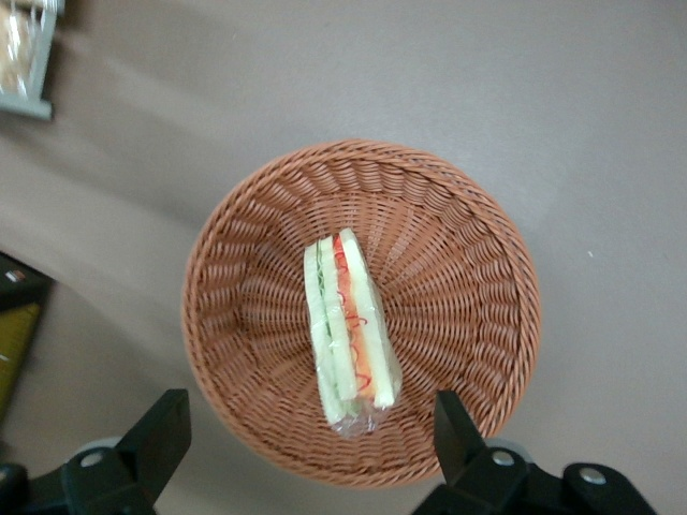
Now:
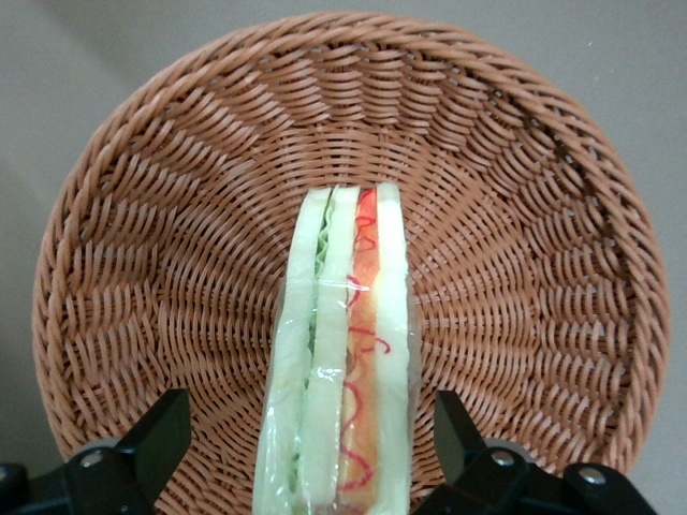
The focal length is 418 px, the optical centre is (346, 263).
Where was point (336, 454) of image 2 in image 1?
[353, 377]
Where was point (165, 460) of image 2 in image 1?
on the gripper
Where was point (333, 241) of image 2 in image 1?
[325, 274]
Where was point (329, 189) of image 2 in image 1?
[315, 243]
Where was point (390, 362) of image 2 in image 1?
[368, 328]
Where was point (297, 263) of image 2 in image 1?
[311, 293]
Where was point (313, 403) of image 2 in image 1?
[337, 359]
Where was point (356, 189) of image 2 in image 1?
[330, 238]
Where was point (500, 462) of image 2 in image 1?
on the gripper
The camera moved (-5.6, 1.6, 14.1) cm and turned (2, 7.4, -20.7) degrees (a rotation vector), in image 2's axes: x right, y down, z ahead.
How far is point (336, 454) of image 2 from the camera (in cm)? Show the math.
Same point in image 1: (353, 377)
Lens distortion: small
With the camera's turn undone = (353, 377) rotated by (-2, -7.4, 20.7) degrees = (255, 379)
Disparity in x = 255 - 336 = -81 px
Pixels from centre = 255 - 346 = -91 px
Depth = (focal length * move right - pixels from centre * move ahead) / disparity = (418 * (-5.6) - (-91) * 14.1) / (-81) = (-2340.8 - (-1283.1)) / (-81) = -1057.7 / (-81) = 13.1 cm
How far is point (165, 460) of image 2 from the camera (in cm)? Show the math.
Same point in image 1: it moves with the camera, so can't triangulate
Estimated depth: about 12.8 cm
